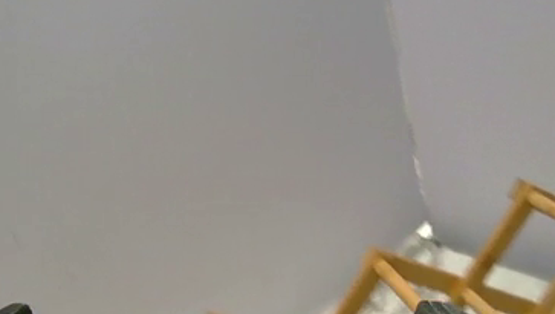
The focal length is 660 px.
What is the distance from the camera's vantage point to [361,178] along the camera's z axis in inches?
35.13

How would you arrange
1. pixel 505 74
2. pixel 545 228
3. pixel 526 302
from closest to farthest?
pixel 526 302, pixel 505 74, pixel 545 228

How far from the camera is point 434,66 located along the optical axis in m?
0.86

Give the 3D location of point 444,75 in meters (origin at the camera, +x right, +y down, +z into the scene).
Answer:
(0.210, -0.100, 0.862)

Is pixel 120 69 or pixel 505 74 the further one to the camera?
pixel 505 74

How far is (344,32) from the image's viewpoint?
823 millimetres

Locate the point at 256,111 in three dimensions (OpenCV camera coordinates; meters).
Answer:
(-0.025, -0.050, 0.754)

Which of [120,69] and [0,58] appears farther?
[120,69]

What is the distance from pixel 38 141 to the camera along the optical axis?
59.5 centimetres

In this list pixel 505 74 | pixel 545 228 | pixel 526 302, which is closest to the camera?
pixel 526 302

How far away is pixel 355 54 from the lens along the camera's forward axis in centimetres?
84.3

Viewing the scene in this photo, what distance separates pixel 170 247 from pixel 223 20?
9.63 inches

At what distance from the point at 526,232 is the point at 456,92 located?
20.9 centimetres

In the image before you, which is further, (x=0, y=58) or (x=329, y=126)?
(x=329, y=126)

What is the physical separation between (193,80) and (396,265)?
11.07 inches

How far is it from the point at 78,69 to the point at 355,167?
405 millimetres

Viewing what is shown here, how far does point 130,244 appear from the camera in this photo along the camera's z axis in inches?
26.59

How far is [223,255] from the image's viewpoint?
76.0 cm

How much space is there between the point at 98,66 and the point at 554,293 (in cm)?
47.1

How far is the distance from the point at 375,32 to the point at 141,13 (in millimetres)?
333

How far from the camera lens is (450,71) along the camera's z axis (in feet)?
2.79

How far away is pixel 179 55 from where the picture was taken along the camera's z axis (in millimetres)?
678

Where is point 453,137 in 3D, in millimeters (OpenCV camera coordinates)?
(234, -24, 899)
